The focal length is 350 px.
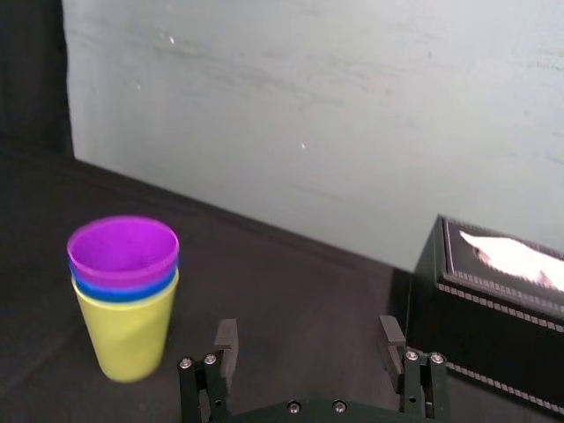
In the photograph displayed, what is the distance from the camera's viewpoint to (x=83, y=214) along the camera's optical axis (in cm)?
42.1

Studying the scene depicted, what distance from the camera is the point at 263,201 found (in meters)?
0.78

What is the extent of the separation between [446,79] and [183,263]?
0.50 m

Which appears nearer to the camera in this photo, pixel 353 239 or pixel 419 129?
pixel 419 129

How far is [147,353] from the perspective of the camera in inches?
9.47

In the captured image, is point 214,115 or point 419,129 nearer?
point 419,129

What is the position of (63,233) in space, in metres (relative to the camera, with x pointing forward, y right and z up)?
(0.381, -0.246, -0.019)

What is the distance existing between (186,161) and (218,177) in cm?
8.8

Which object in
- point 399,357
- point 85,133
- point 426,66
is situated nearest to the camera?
point 399,357

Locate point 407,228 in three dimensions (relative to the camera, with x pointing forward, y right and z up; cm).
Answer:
(68.4, 24.0, -2.3)

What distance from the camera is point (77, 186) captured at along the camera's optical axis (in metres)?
0.48

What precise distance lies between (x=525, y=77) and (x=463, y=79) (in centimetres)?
8.6

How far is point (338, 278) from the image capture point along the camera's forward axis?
15.86 inches

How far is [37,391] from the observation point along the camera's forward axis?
0.755 ft

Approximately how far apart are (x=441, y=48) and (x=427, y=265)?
0.40 meters

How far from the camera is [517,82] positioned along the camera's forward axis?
0.53m

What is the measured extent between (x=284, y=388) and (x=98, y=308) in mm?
149

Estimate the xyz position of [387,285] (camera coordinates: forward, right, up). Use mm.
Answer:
(407, 119, -80)

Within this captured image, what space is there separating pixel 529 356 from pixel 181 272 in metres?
0.32

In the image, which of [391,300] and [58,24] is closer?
[391,300]

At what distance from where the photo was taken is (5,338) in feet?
0.85

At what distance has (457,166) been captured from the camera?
0.61 metres

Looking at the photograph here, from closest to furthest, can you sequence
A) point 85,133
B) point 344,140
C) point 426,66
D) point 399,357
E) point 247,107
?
point 399,357
point 426,66
point 344,140
point 247,107
point 85,133
